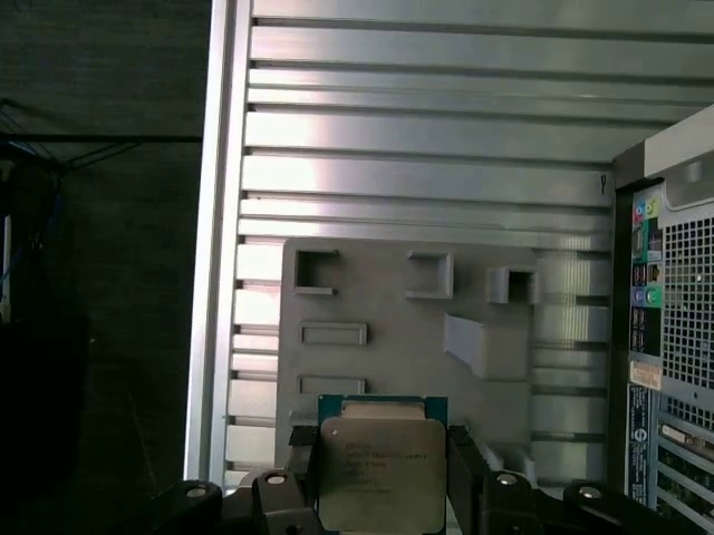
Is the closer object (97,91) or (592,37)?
(592,37)

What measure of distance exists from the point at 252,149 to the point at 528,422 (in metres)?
0.341

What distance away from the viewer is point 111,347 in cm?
125.2

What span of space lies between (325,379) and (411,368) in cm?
7.4

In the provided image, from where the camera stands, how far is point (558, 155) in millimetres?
391

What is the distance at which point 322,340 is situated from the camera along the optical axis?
1.223 feet

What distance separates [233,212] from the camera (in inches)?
15.54

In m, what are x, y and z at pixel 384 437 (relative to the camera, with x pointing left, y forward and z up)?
(-0.010, 0.149, -0.056)

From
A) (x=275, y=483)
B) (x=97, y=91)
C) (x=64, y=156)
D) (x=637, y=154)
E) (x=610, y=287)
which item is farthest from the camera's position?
(x=97, y=91)

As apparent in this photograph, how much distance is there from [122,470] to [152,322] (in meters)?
0.424

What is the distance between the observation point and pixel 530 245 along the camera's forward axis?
389 mm

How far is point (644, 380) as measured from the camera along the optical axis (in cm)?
34.4

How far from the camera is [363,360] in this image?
0.380 metres

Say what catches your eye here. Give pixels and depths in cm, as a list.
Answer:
- slatted aluminium table (425, 144): 39.4 cm
- grey fixture plate (391, 322): 38.1 cm
- cpu (378, 473): 14.8 cm

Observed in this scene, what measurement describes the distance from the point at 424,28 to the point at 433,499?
1.291 feet

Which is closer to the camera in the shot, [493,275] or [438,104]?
[493,275]

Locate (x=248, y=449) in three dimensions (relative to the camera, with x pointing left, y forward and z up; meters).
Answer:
(0.094, 0.387, -0.156)

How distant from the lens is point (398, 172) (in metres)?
0.394
